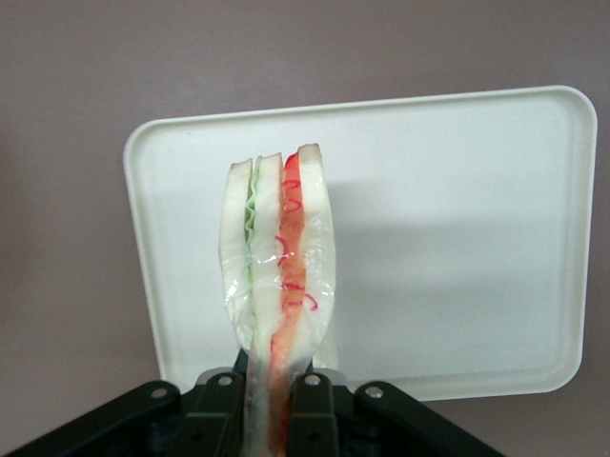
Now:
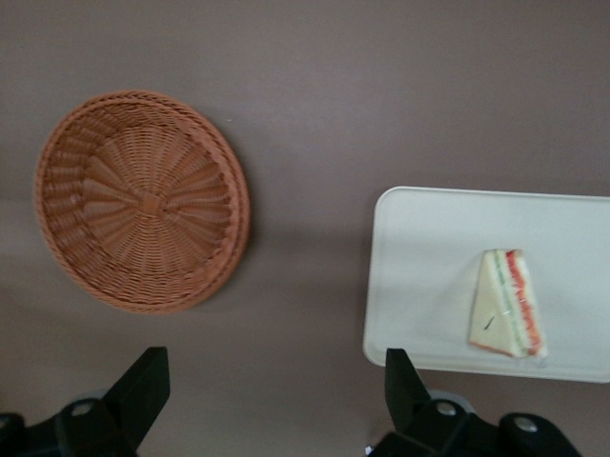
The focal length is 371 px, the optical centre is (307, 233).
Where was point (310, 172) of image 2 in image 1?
[17, 124]
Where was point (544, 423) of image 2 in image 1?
on the gripper
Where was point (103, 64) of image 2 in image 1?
out of view
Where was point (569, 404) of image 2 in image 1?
[498, 431]
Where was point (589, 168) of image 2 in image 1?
[459, 52]
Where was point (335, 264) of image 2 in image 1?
[97, 266]
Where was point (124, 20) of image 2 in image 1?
out of view
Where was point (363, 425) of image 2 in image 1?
out of view
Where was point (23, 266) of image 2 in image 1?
out of view
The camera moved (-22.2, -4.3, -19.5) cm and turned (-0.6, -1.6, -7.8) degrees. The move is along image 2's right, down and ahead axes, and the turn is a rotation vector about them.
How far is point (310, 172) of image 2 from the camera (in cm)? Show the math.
Match in image 1: (17, 124)
Lens distortion: small
Without the rotation = (17, 124) rotated by (0.6, 1.6, 7.8) degrees = (50, 85)
Disparity in x = 50 - 310 = -260 px
Pixels from centre = 50 - 307 = -257 px
Depth = (focal length * move right - pixels from centre * move ahead) / disparity = (371 * (-22.2) - (-257) * (-19.5)) / (-260) = (-8236.2 - 5011.5) / (-260) = -13247.7 / (-260) = 51.0 cm
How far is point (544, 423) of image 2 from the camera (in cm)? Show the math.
Match in image 1: it moves with the camera, so can't triangulate
Depth: about 9.4 cm
